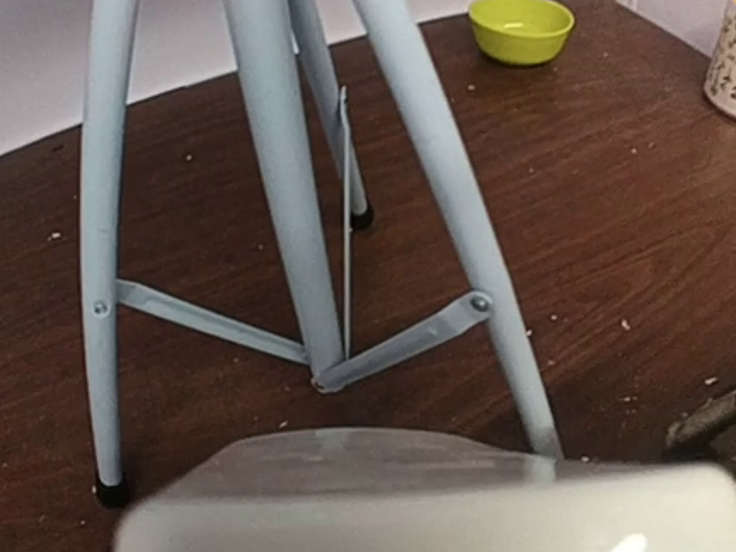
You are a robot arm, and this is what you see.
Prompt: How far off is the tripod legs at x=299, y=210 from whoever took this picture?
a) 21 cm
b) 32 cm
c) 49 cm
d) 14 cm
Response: a

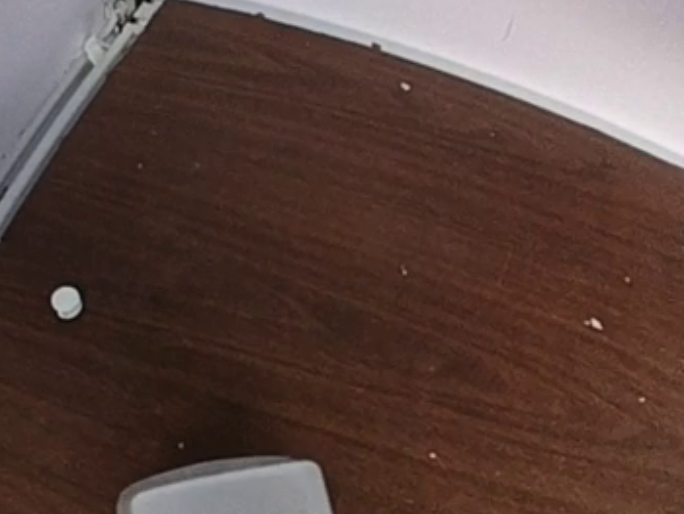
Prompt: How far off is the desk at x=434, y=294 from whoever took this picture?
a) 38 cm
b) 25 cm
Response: a

